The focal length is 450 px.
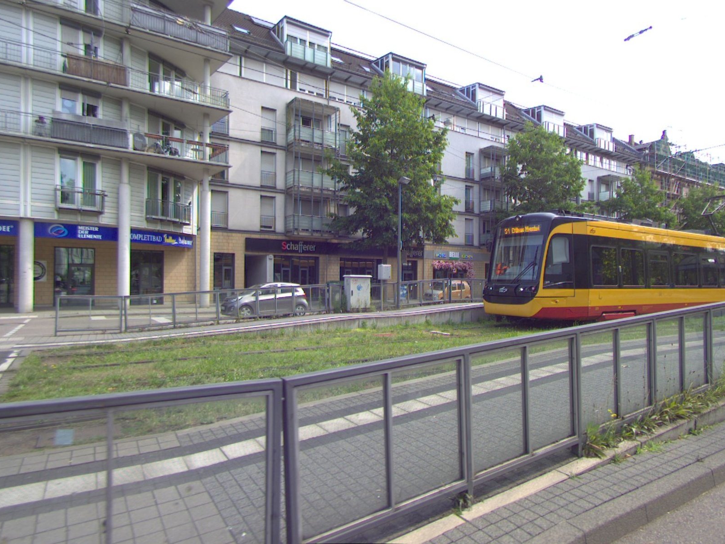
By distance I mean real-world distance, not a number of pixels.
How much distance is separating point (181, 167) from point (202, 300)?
7.00m

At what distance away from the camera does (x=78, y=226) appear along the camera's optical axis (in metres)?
20.2

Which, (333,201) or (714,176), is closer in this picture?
(333,201)

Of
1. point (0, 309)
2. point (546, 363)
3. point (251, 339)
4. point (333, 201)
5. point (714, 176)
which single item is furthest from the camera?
point (714, 176)

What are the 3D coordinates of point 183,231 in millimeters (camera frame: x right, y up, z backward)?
(-10185, 2196, -25247)

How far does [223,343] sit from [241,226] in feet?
64.9

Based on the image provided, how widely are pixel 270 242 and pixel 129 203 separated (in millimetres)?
8979

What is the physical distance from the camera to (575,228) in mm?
13648

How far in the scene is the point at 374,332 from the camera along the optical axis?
1103 cm

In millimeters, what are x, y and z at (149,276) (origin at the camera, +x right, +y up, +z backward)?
(-12171, -256, -25276)

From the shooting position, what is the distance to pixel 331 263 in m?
31.4

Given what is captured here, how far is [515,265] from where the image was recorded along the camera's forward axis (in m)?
14.2

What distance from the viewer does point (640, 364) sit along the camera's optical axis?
4037 mm

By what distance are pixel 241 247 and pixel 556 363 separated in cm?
2410

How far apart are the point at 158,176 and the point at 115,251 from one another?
15.5 ft

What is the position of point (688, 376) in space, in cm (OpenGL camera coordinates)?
(343, -106, -473)

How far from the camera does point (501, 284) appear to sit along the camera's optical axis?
13.8m

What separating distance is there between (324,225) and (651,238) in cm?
1864

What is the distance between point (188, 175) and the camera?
997 inches

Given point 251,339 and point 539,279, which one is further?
point 539,279

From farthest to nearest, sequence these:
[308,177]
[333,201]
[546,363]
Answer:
[333,201] > [308,177] > [546,363]

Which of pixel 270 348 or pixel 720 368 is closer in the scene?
pixel 720 368

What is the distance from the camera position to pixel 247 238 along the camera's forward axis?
27867 millimetres
